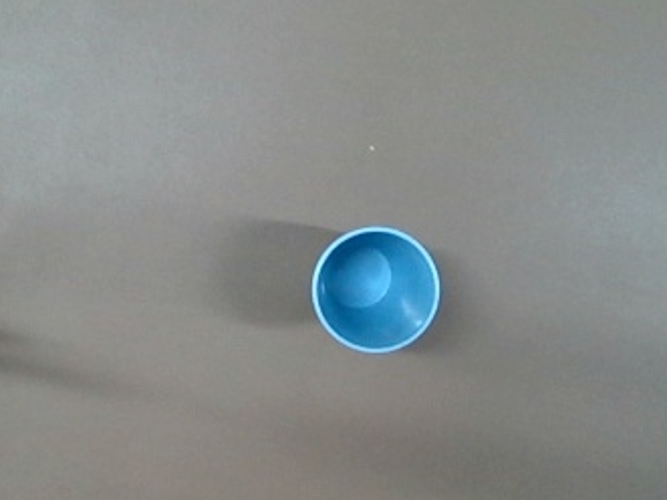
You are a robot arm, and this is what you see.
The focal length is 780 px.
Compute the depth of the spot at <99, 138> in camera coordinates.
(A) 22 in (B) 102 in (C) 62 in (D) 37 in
A
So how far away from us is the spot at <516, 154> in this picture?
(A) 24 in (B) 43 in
A
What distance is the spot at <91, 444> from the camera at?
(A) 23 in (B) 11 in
A
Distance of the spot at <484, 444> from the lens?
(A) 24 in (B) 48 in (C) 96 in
A
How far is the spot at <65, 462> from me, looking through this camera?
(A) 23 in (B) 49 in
A
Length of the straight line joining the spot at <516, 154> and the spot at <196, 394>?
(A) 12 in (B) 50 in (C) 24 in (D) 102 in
A
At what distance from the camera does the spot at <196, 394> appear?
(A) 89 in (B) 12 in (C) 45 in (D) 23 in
D
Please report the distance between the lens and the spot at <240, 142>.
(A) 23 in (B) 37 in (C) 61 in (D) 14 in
A
